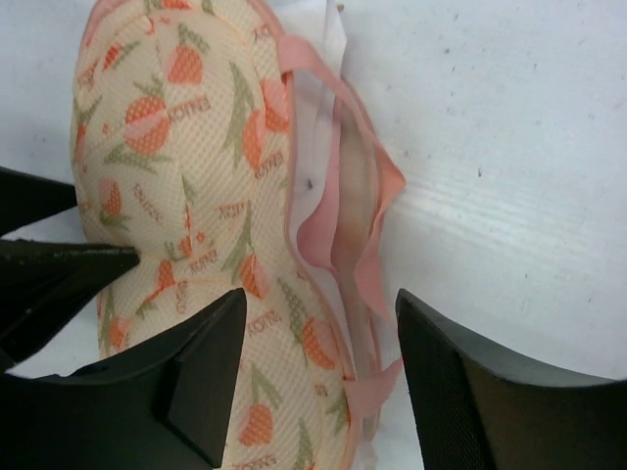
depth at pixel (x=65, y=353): 287 millimetres
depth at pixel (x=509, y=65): 220 millimetres
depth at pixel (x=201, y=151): 190 millimetres
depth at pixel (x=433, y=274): 231 millimetres
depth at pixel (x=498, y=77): 221 millimetres
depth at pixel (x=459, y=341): 92 millimetres
